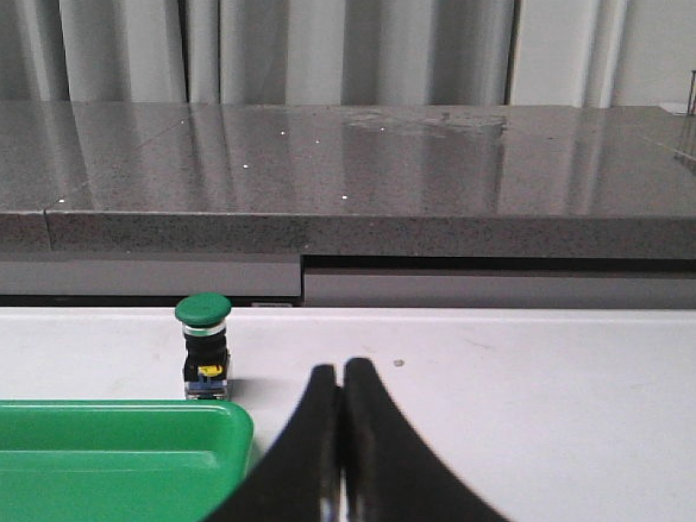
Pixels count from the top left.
[request] How far away from the viewer does the point at (434,353) sit in centimeters? Roughly is fine. Write numbers in words.
[reply] Fifty centimetres.
[request] is the camera less than 70 centimetres away from the point at (35,486)
[reply] Yes.
[request] What's the z-distance of the point at (676,2) from the camera in centimeters? Roughly is fine. Write numbers in words.
[reply] One hundred one centimetres.
[request] Quick one: depth of the point at (52,513) in centimeters? Roughly is fine. Write numbers in words.
[reply] Thirty-four centimetres.
